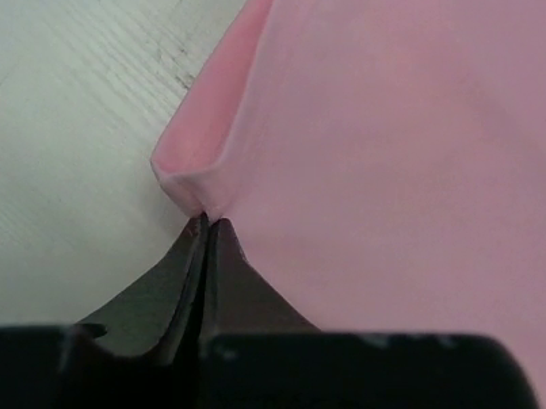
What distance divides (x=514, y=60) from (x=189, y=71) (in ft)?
0.43

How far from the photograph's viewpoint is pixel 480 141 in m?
0.22

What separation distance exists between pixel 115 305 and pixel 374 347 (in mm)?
62

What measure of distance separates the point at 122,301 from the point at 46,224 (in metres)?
0.12

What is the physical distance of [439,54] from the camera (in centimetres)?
21.1

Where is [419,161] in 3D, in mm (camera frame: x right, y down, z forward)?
(56, -17, 211)

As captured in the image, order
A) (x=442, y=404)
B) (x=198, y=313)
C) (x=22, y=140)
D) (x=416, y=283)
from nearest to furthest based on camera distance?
(x=442, y=404) → (x=198, y=313) → (x=22, y=140) → (x=416, y=283)

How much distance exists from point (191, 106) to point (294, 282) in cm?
7.6

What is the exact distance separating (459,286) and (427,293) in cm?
1.4

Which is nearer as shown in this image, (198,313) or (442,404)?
(442,404)

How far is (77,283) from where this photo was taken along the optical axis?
19.4cm

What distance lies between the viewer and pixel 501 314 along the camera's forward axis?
21.8 centimetres

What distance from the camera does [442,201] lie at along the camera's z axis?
21.3 centimetres

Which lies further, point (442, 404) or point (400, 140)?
point (400, 140)

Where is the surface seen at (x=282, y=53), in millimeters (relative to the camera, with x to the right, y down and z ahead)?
(4, -58, 202)

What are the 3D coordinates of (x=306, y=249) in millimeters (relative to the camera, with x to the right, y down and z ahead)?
(12, 17, 202)

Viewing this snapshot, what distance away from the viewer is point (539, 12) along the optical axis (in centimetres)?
21.8

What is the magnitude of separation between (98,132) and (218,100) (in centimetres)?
4.7

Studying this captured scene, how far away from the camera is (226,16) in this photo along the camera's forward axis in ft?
0.67

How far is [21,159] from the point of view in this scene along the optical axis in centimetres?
18.9

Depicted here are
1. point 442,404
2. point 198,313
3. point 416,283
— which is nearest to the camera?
point 442,404

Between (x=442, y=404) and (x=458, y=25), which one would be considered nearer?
(x=442, y=404)

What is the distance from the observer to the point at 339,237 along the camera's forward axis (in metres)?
0.20
